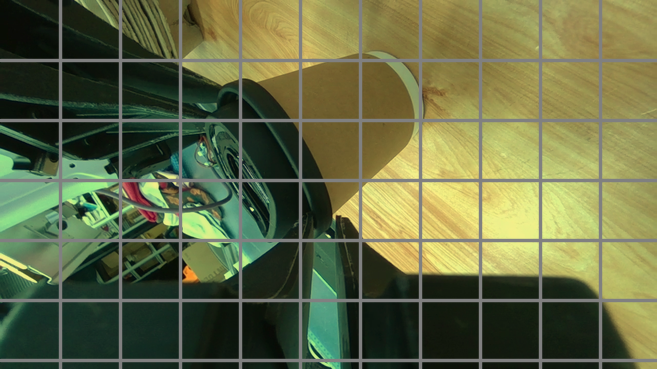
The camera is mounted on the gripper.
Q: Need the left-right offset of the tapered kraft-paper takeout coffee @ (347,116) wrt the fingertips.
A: Right 12 mm
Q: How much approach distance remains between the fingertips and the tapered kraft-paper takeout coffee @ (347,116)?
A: 48 mm
